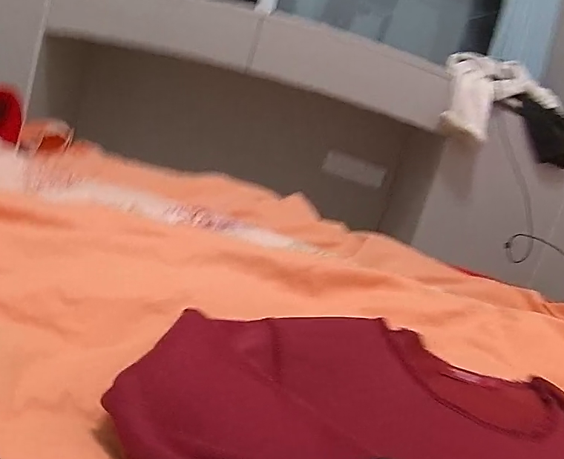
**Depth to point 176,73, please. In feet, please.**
Point 176,73 has a depth from the camera of 7.2 feet.

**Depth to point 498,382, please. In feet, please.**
Point 498,382 has a depth from the camera of 1.4 feet.

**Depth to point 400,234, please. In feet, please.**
Point 400,234 has a depth from the camera of 6.5 feet.

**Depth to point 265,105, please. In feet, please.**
Point 265,105 has a depth from the camera of 7.3 feet.

